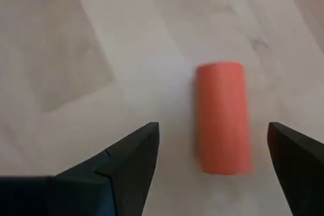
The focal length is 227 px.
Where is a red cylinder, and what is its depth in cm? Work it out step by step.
Location: (224, 119)
Edge pixels: (216, 62), (225, 174)
Apparent size = sqrt((225 - 216)**2 + (174 - 62)**2) = 112 px
True size ~ 6.0 cm
Distance = focal length * true size / apparent size = 227 * 6.0 / 112 = 12.2 cm
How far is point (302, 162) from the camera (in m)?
0.079
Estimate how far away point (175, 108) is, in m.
0.145
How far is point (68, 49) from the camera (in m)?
0.145
